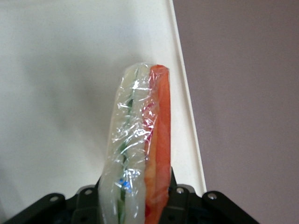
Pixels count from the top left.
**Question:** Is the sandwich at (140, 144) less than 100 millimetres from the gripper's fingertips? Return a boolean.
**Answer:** true

